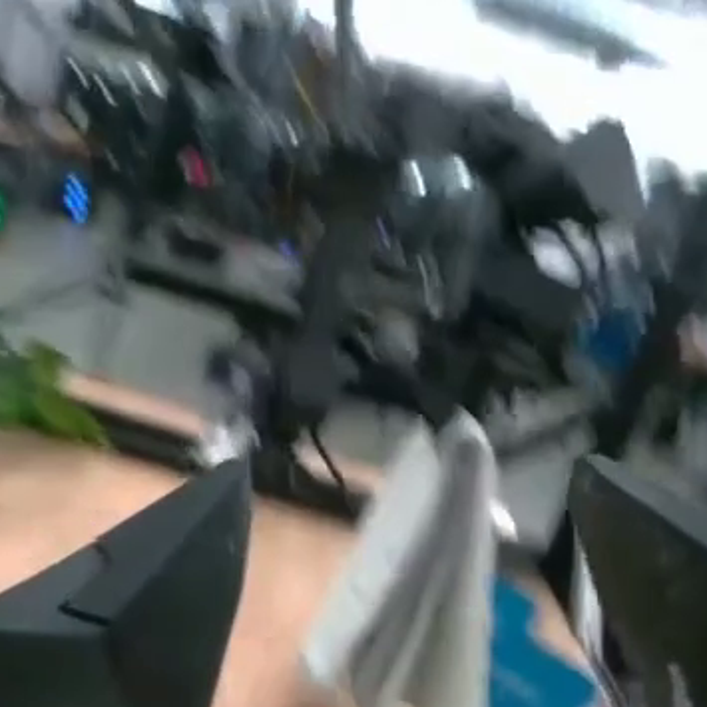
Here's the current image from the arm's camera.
How far forward is the cloth located at [403, 630], measured from the fingertips along where the gripper points? In cm, please. Reply in plain English. -> 22.6 centimetres or so.
For the cloth located at [403, 630], give the up-or-down offset from the gripper's boresight in the wrist image. In cm, please. Reply in plain English. -> Move 23.8 centimetres down.
